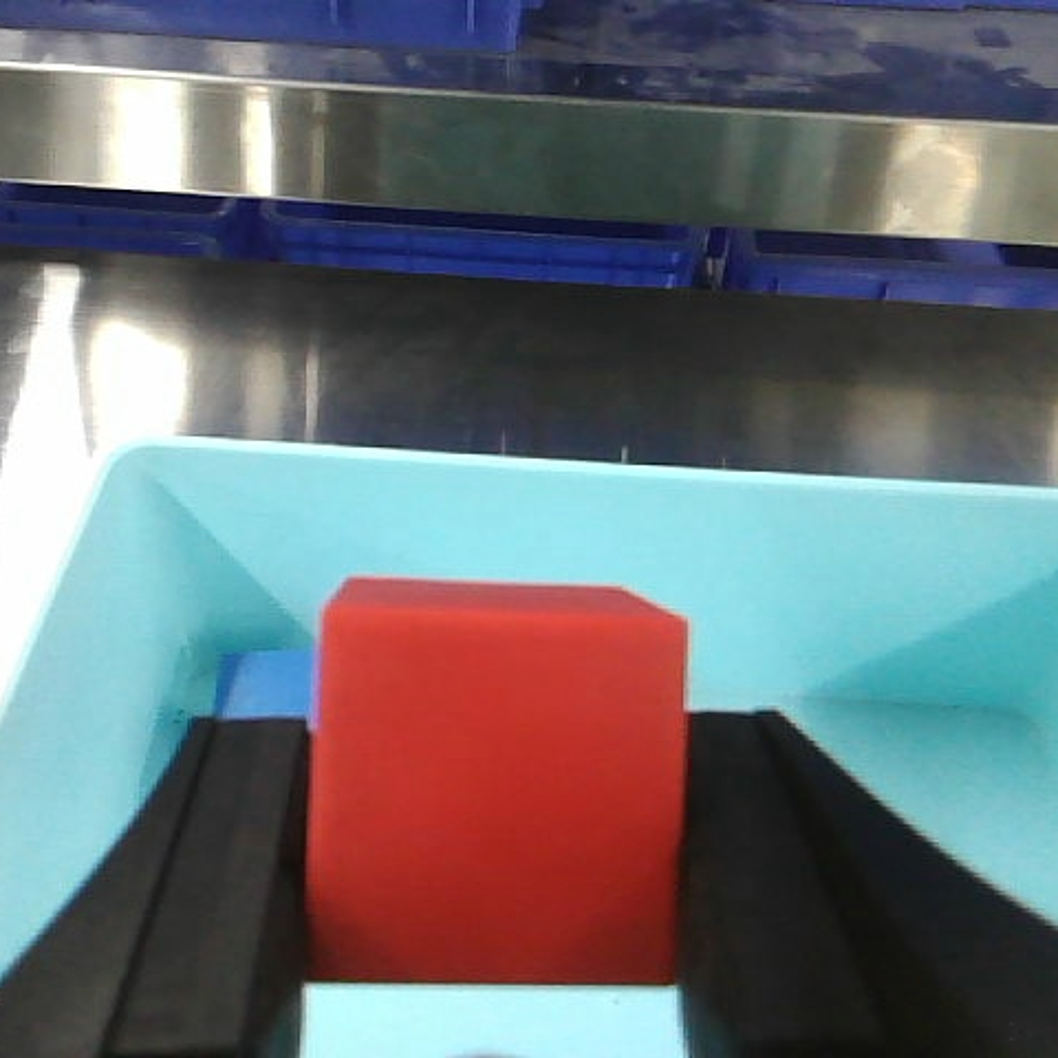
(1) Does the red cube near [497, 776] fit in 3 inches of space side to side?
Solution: Yes.
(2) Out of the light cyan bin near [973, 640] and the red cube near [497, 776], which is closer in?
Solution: The red cube is in front.
